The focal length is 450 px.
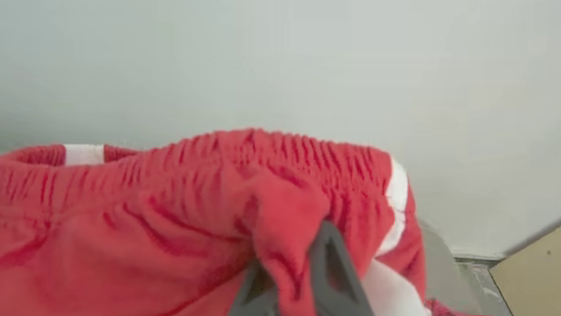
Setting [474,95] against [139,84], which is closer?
[139,84]

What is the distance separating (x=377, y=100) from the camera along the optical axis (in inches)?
28.14

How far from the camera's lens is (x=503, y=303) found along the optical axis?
139.6 cm

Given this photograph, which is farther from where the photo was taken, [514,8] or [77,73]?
[514,8]

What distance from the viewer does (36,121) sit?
569 millimetres

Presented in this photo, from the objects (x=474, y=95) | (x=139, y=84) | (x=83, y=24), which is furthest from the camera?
(x=474, y=95)

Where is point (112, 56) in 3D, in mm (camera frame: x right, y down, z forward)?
(-194, -116, 536)

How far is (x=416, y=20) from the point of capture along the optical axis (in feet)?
2.033

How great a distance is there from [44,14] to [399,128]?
55.2cm

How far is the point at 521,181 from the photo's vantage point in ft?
3.500

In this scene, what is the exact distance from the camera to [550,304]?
1287 mm

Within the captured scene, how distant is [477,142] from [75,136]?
72.2cm

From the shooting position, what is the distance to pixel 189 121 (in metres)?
0.640

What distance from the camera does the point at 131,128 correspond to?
622mm

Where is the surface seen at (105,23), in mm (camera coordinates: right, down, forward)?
(-189, -144, 506)

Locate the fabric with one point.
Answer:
[92, 305]

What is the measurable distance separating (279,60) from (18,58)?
0.997ft

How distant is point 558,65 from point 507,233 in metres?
0.692
